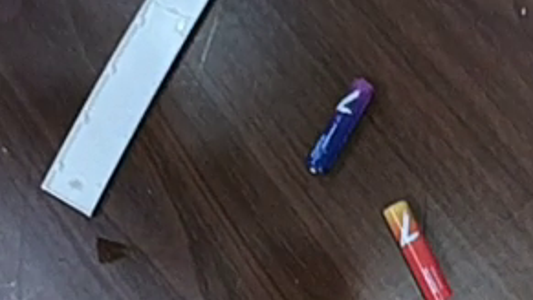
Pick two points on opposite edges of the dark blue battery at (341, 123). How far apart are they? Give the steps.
Real span ~ 4.4 cm
Edges: (313, 173), (367, 81)
Span in the image = sqrt((367 - 313)**2 + (173 - 81)**2) = 107 px
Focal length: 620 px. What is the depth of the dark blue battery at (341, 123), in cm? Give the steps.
Distance = focal length * real span / span in the image = 620 * 4.4 / 107 = 25.5 cm
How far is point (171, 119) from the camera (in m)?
0.270
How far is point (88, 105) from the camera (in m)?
0.273
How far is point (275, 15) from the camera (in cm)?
28.3
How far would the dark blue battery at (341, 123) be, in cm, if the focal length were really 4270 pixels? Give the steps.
Distance = focal length * real span / span in the image = 4270 * 4.4 / 107 = 175.6 cm
